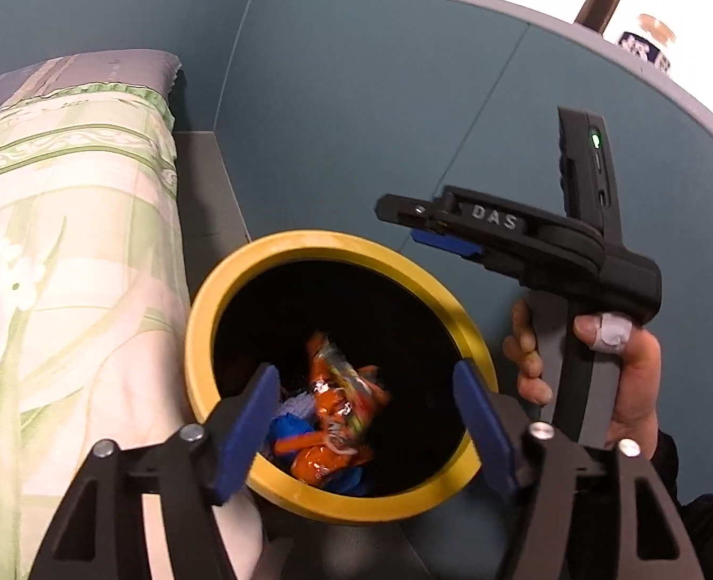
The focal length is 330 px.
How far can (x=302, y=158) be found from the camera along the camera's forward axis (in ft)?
2.363

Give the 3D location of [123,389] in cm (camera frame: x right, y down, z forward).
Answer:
(-16.8, 7.2, 18.2)

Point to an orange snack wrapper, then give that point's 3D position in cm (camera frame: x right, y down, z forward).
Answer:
(336, 401), at (-2.2, 12.5, 34.9)

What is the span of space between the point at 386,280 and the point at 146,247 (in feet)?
0.865

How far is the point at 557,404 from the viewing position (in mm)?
146

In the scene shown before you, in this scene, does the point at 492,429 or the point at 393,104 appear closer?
the point at 492,429

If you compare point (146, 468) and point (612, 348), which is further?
point (612, 348)

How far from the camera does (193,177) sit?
1201 millimetres

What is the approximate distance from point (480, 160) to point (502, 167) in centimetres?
3.2

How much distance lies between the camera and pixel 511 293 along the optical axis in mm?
352

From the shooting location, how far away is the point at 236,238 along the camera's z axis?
1.054 m

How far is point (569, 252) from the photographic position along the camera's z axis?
12.0cm

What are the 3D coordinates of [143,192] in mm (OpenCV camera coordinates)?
(-270, -121, 333)

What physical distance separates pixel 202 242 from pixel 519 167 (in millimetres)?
968

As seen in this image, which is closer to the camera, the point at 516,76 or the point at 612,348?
the point at 612,348

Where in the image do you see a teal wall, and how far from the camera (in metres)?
(366, 110), 0.513 metres

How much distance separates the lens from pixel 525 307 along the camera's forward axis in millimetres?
175

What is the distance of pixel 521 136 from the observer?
30.4 centimetres
